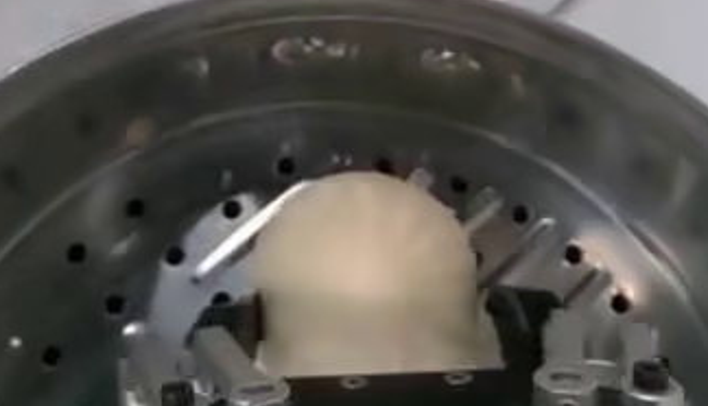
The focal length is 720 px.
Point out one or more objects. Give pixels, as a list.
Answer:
- baozi [370, 265]

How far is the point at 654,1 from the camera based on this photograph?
45.6 centimetres

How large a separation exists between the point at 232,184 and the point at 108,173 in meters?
0.04

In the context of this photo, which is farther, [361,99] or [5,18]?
[5,18]

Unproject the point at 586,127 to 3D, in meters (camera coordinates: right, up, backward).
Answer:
(0.072, 0.024, -0.224)

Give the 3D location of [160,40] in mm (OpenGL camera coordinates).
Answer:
(-55, 46, -200)

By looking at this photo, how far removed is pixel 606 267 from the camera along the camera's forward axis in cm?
25.5

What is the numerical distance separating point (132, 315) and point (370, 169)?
96 millimetres

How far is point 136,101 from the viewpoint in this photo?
223 millimetres

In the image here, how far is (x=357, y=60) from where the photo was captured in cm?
23.2

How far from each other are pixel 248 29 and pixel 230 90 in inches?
1.27

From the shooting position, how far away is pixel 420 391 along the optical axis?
0.536 feet

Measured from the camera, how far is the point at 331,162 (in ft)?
0.85

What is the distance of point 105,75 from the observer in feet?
0.66

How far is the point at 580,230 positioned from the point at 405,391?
121mm

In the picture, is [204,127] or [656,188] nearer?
[656,188]

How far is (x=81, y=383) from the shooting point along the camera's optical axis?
0.23 meters

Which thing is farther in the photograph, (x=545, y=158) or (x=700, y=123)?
(x=545, y=158)
